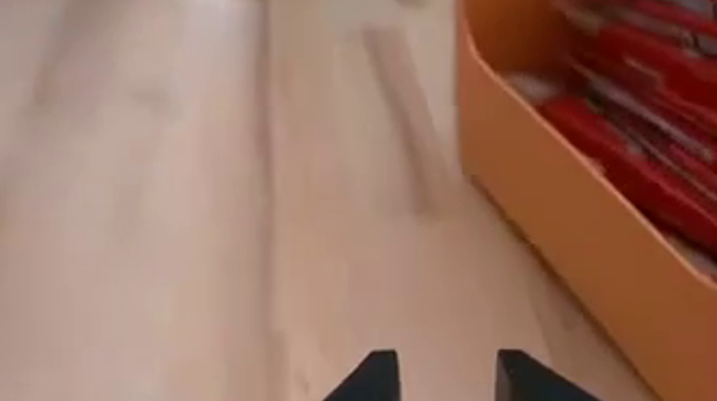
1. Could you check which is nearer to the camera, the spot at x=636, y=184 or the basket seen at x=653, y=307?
basket seen at x=653, y=307
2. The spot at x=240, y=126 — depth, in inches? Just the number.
15.6
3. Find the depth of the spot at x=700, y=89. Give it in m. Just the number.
0.282
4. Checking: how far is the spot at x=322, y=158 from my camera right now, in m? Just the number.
0.377
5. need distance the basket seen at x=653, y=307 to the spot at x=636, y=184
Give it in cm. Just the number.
7.6
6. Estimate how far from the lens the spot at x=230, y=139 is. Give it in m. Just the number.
0.386
